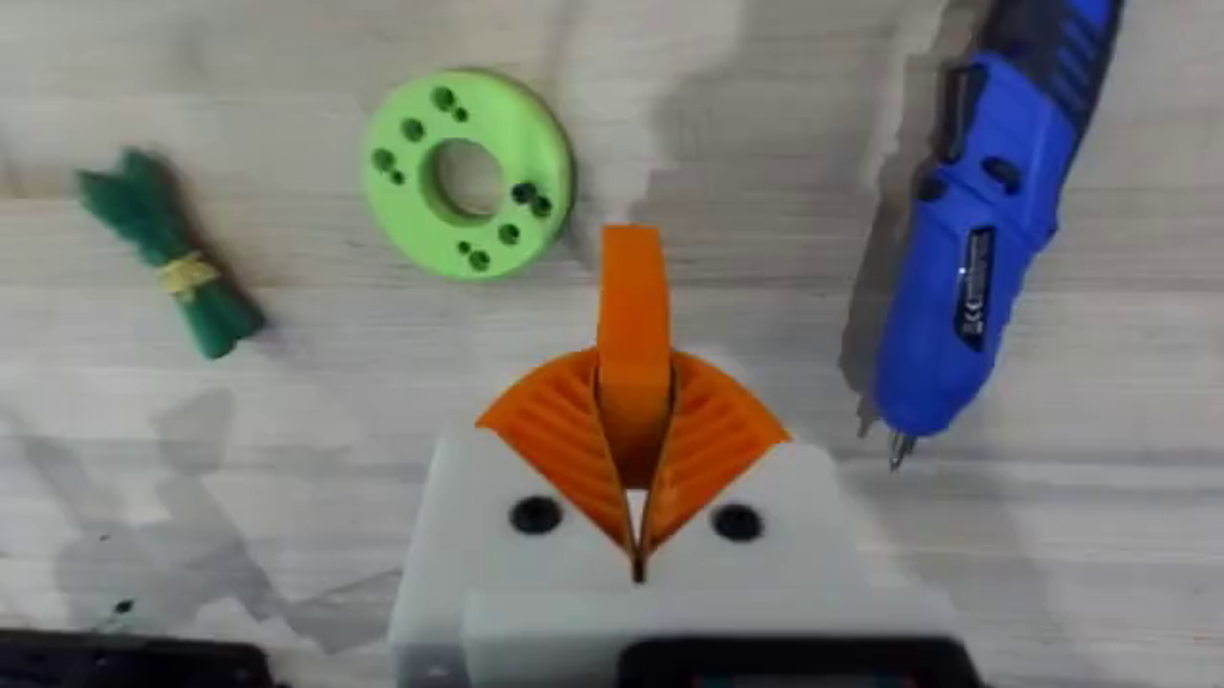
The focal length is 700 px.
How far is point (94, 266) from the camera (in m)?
0.355
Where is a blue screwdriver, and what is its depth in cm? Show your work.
Pixel: (1022, 96)
Opposite edges: (915, 205), (1042, 246)
Span in pixels = √((1042 - 915)² + (246 - 205)²) = 133 px
Real span ≈ 5.1 cm
Depth = focal length × real span / span in pixels = 700 × 5.1 / 133 = 26.8 cm
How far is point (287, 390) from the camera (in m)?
0.374
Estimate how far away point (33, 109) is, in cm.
32.5
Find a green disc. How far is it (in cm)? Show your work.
Pixel: (469, 106)
Opposite edges: (364, 174), (572, 174)
Span in pixels = 572 - 364 = 208 px
Real span ≈ 9.0 cm
Depth = focal length × real span / span in pixels = 700 × 9.0 / 208 = 30.3 cm
